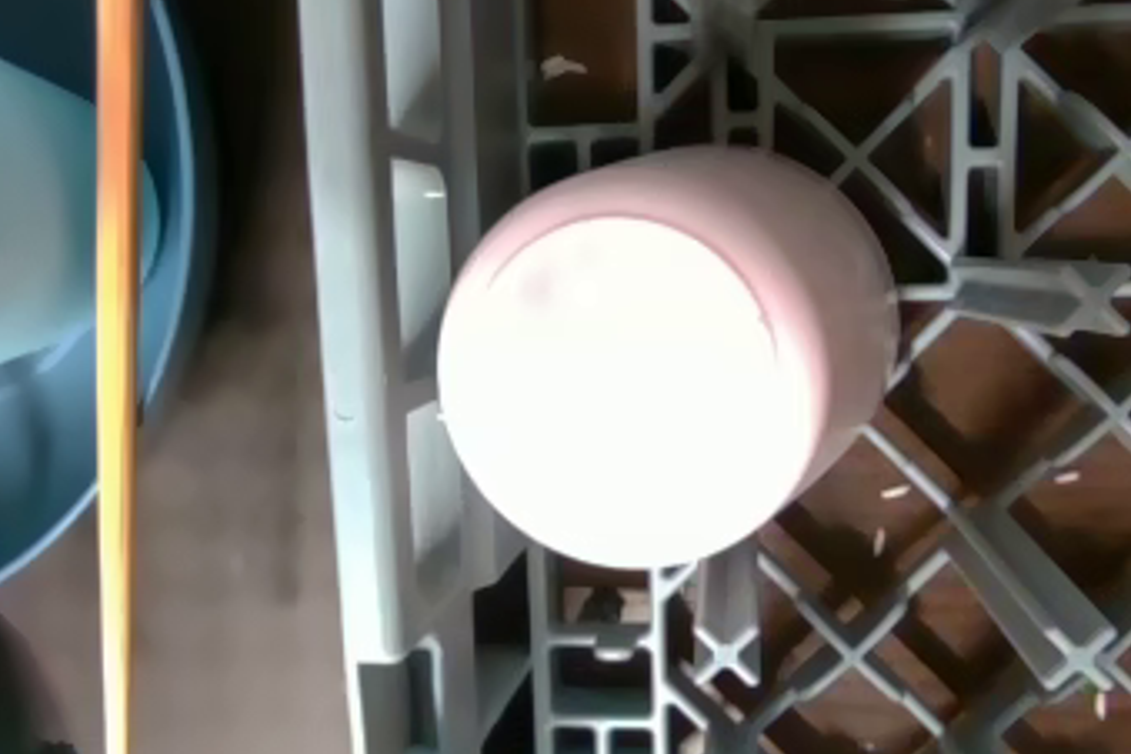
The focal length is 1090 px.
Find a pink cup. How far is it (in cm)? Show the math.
Location: (662, 351)
Edges: (536, 193), (790, 498)
Span in the image = sqrt((790 - 536)**2 + (498 - 193)**2) = 397 px
Actual span ~ 5.5 cm
Distance from the camera = focal length * actual span / span in the image = 1090 * 5.5 / 397 = 15.1 cm
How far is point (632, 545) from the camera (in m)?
0.155
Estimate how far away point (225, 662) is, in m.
0.277
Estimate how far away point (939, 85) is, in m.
0.222
